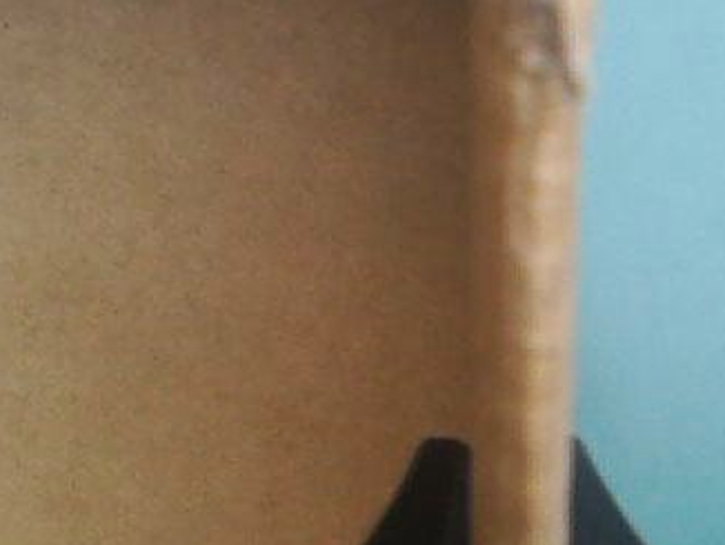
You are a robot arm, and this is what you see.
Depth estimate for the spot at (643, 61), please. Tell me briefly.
That's 25.3 centimetres.

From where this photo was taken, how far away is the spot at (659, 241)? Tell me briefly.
I'd estimate 25.3 centimetres.

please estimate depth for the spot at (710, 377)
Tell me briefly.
It's about 25.3 centimetres away.

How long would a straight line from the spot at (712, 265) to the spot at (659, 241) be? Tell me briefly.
I get 1.4 centimetres.

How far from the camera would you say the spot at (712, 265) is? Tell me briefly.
25.3 centimetres.

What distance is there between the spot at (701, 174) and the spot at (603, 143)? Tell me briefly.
Around 2.5 centimetres.

